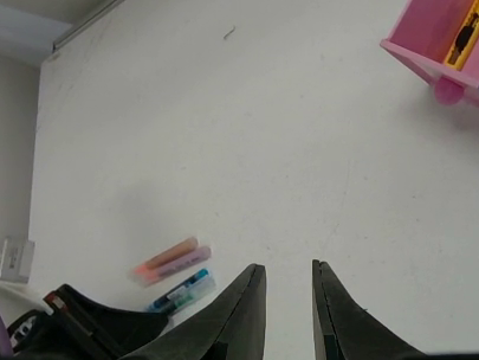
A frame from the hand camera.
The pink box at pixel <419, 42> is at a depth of 0.309 m.
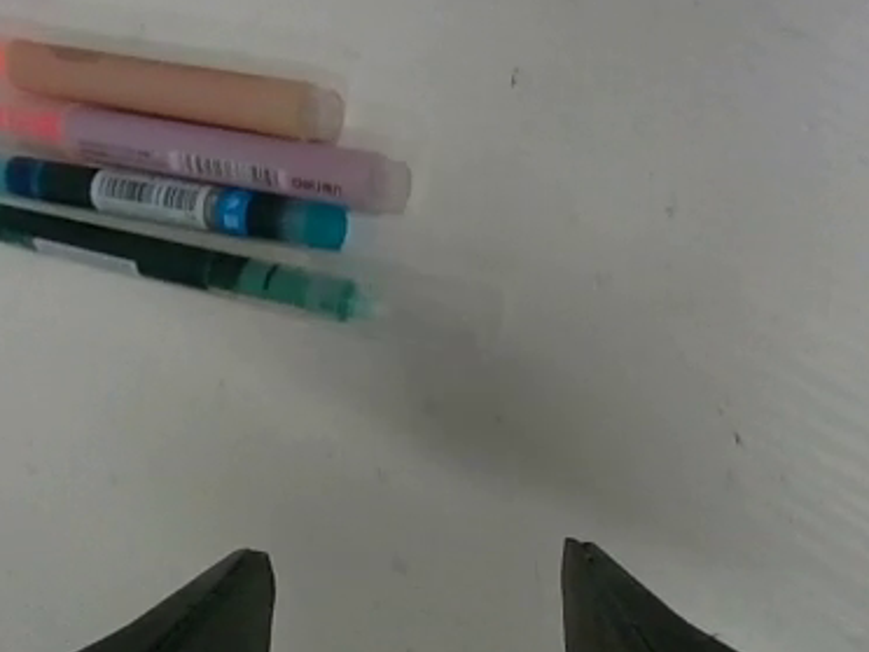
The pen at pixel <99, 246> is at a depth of 0.209 m.
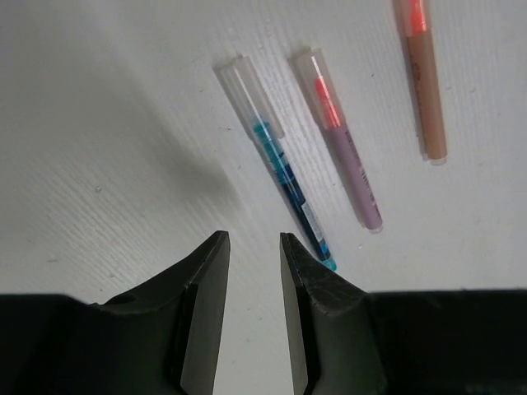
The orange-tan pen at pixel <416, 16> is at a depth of 0.157 m.
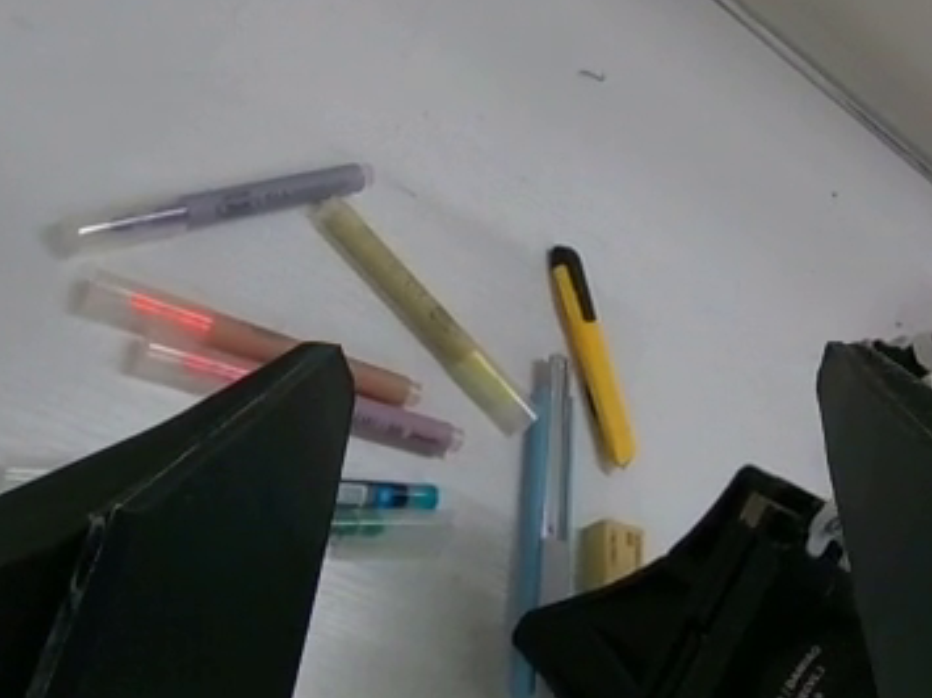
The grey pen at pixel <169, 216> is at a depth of 0.345 m.
